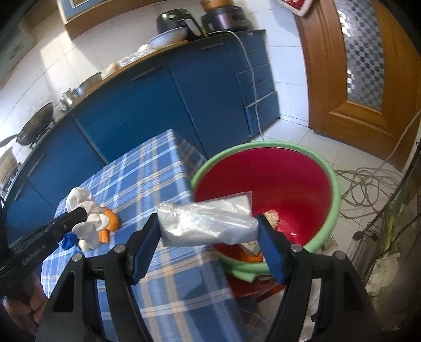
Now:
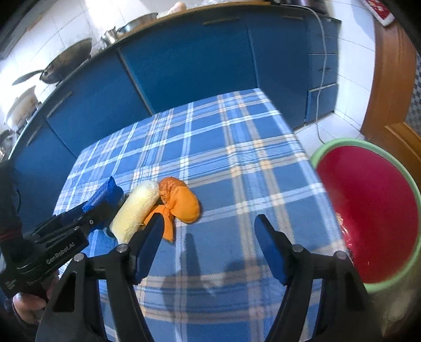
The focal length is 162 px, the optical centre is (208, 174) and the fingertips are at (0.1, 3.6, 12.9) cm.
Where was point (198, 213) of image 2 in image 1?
[118, 224]
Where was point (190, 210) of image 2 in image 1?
[112, 223]
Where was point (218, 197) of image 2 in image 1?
[129, 214]
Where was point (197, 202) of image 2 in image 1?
[117, 219]
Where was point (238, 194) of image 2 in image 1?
[138, 209]
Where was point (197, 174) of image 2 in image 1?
[121, 203]
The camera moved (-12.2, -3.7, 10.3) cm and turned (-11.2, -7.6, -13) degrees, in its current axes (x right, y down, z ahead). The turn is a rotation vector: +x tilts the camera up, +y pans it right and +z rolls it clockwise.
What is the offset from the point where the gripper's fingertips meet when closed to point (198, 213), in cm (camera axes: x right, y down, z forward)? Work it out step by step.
Match in image 1: (118, 224)
Lens distortion: too large to triangulate
Depth ≈ 16.2 cm
Right of the camera = (x - centre x) * depth / focal length = (198 - 208) * 16.2 / 162 = -1.0 cm
Down from the camera = (y - centre y) * depth / focal length = (213 - 174) * 16.2 / 162 = 3.9 cm
From the fingertips = (right, down, depth) - fingertips = (-1.0, 3.9, 16.2) - (0.1, 3.6, 12.9) = (-1.1, 0.3, 3.3) cm
Would the fingertips close on that exact spot? no
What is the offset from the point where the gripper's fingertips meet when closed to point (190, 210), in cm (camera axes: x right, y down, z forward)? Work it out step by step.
Match in image 1: (112, 223)
Lens distortion: too large to triangulate
Depth ≈ 15.9 cm
Right of the camera = (x - centre x) * depth / focal length = (190 - 208) * 15.9 / 162 = -1.8 cm
Down from the camera = (y - centre y) * depth / focal length = (210 - 174) * 15.9 / 162 = 3.5 cm
From the fingertips = (right, down, depth) - fingertips = (-1.8, 3.5, 15.9) - (0.1, 3.6, 12.9) = (-1.9, -0.1, 3.0) cm
Would the fingertips close on that exact spot? no
